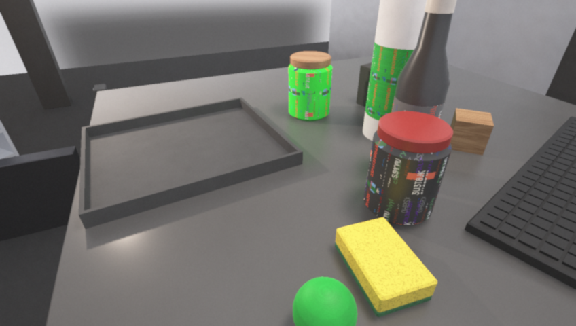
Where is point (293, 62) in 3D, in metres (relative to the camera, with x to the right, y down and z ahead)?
(0.009, -0.180, 0.570)

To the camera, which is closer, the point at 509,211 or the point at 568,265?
the point at 568,265

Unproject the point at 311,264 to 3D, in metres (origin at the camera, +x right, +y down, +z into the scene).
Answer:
(0.024, 0.104, 0.325)

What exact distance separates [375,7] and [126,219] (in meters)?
2.465

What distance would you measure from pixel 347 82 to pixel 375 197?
1.654ft

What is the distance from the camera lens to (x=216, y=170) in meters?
0.466

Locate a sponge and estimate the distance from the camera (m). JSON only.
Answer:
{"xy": [384, 267], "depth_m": 0.289}

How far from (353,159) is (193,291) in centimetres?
30.2

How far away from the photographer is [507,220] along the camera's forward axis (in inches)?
13.93

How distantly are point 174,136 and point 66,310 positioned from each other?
328 millimetres

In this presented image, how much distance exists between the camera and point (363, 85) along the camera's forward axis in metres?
0.655

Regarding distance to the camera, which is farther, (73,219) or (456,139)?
(456,139)

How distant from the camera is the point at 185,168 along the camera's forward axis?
472 mm

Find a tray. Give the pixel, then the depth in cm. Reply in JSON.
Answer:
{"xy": [175, 157], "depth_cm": 49.7}

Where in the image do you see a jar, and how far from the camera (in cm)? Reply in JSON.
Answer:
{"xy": [310, 85], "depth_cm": 56.9}

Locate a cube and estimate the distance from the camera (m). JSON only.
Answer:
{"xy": [471, 131], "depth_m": 0.493}

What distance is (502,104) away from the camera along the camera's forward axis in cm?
68.0

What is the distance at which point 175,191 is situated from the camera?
40.3cm

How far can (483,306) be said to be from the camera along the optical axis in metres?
0.285

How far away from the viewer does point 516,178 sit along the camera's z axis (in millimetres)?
427

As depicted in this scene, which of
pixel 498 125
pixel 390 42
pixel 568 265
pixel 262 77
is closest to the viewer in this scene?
pixel 568 265
